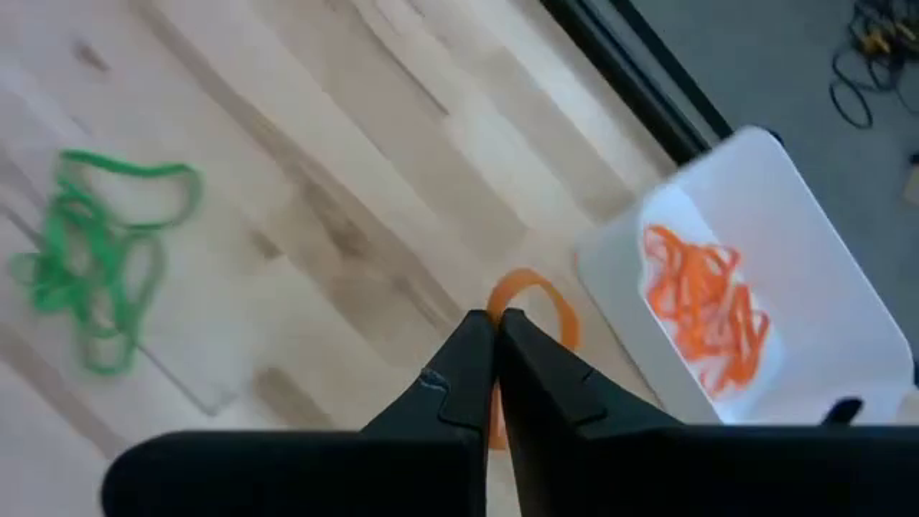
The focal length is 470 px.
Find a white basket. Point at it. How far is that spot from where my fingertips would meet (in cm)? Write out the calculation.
Where the fingertips would meet: at (502, 335), depth ≈ 10.9 cm
White basket: at (735, 201), depth ≈ 34.3 cm
Forward = object depth − fingertip depth = 34.3 − 10.9 = 23.4 cm
Right of the fingertips ≈ 19.5 cm
Down from the fingertips ≈ -5.9 cm
Straight-line distance = √(forward² + right² + down²) = √(23.4² + 19.5² + (-5.9)²) = 31.0 cm
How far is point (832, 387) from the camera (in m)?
0.324
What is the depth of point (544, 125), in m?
0.346
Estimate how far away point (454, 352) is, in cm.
8.2
